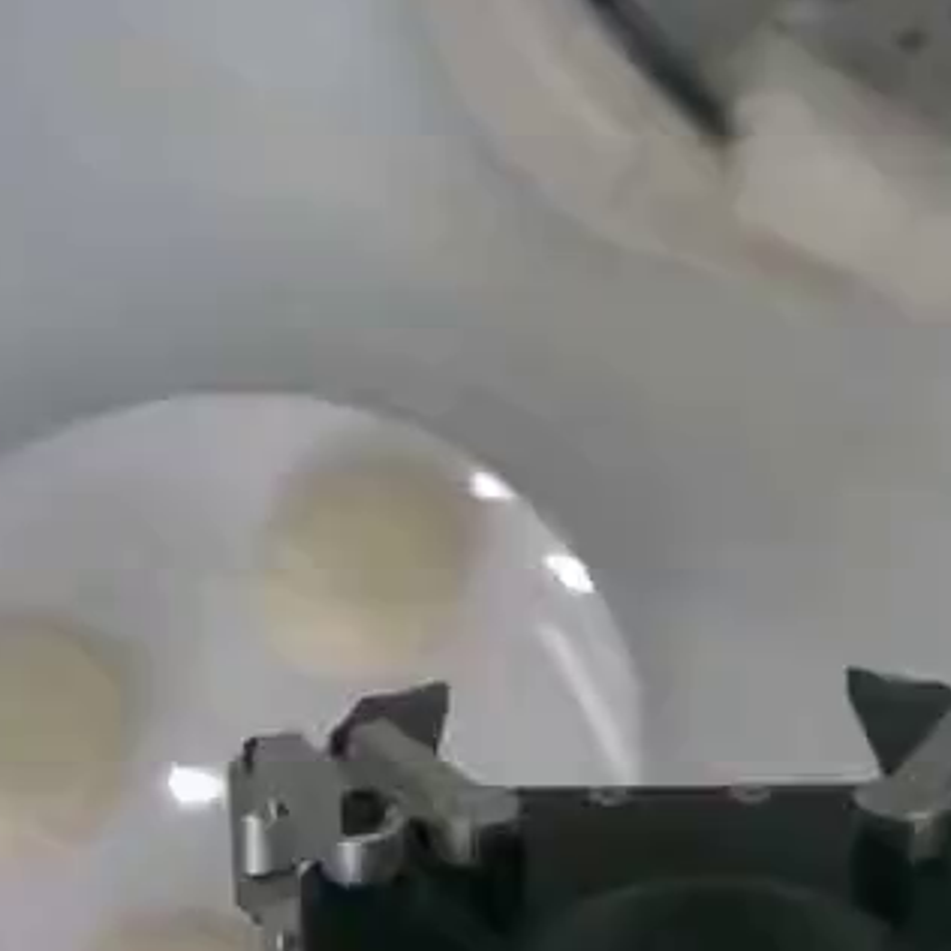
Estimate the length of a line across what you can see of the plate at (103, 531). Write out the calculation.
Real size ≈ 19.5 cm
Edges: (36, 448), (230, 937)
Apparent size = √((230 − 36)² + (937 − 448)²) = 526 px
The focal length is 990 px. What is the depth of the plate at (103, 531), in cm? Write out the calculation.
Distance from the camera = focal length × real size ÷ apparent size = 990 × 19.5 ÷ 526 = 36.7 cm
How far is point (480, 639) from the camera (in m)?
0.398
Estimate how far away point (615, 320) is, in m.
0.429
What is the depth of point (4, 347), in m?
0.345
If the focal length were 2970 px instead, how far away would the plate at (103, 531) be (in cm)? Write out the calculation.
Distance from the camera = focal length × real size ÷ apparent size = 2970 × 19.5 ÷ 526 = 110.1 cm
